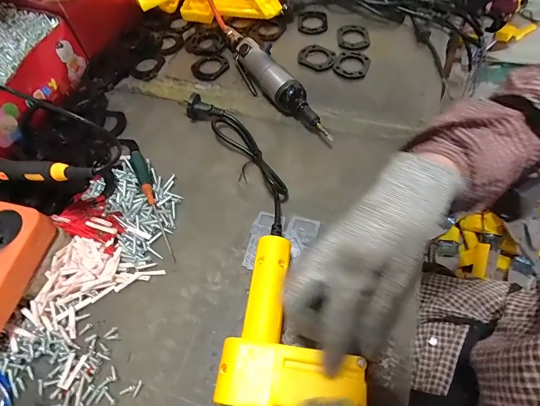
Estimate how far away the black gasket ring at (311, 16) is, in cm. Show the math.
Edge pixels: (297, 22), (327, 22)
True size parallel to the image plane ~ 5.0 cm
Size in the image = 327 - 297 = 30 px
Focal length ~ 340 px
Distance from the camera = focal length * true size / size in the image = 340 * 5.0 / 30 = 56.7 cm
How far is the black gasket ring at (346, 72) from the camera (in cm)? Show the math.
Edge pixels: (333, 65), (369, 65)
True size parallel to the image plane ~ 5.4 cm
Size in the image = 369 - 333 = 36 px
Distance from the camera = focal length * true size / size in the image = 340 * 5.4 / 36 = 51.0 cm
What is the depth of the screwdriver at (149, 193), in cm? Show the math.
Edge pixels: (130, 155), (175, 257)
True size parallel to the image plane ~ 12.9 cm
Size in the image = sqrt((175 - 130)**2 + (257 - 155)**2) = 111 px
Distance from the camera = focal length * true size / size in the image = 340 * 12.9 / 111 = 39.5 cm
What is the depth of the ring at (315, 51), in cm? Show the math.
Edge pixels: (300, 50), (333, 65)
True size parallel to the image plane ~ 5.6 cm
Size in the image = sqrt((333 - 300)**2 + (65 - 50)**2) = 36 px
Distance from the camera = focal length * true size / size in the image = 340 * 5.6 / 36 = 52.9 cm
